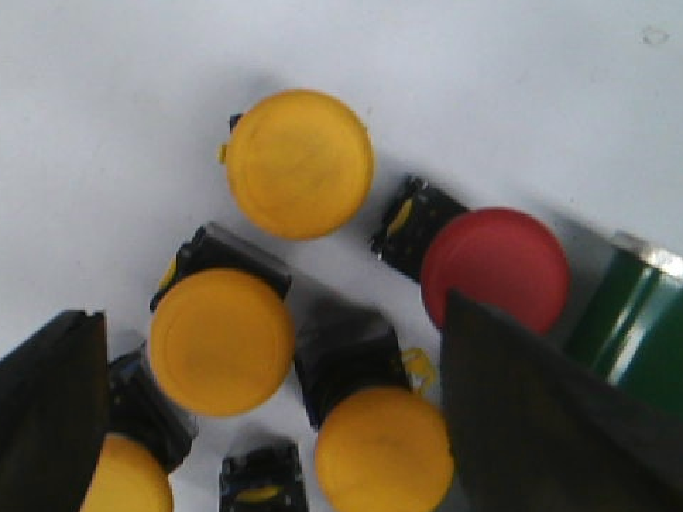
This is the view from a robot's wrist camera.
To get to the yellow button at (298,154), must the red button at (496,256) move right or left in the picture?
left
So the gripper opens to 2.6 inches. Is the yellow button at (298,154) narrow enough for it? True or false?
True
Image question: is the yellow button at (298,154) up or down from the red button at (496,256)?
up
